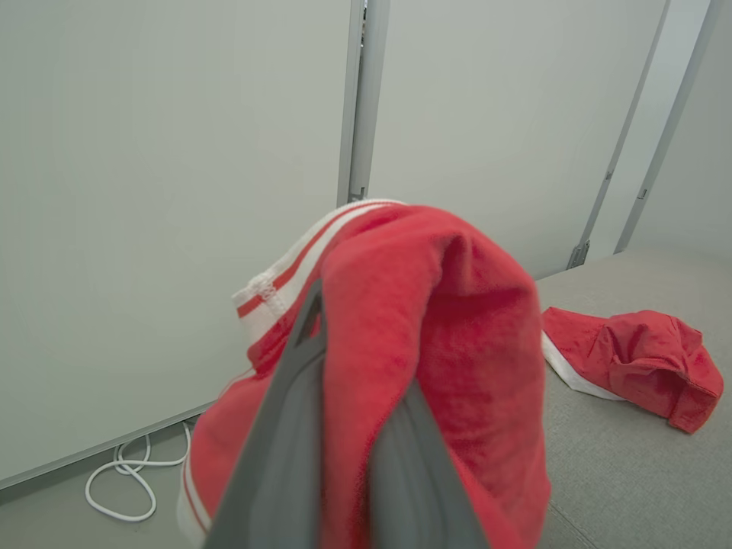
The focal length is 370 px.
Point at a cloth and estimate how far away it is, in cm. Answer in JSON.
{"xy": [635, 353], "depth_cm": 42.7}
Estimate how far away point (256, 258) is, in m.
0.70
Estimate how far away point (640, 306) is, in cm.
66.9
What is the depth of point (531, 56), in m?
0.86
